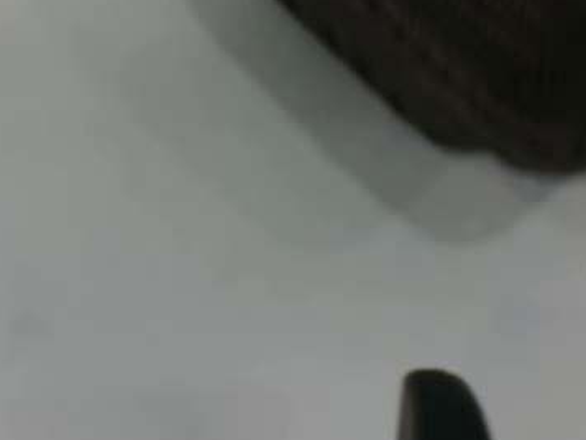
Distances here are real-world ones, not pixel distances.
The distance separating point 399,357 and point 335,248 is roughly 5.4 centimetres.
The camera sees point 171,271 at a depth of 43.0 centimetres.
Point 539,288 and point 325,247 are 9.5 centimetres apart.
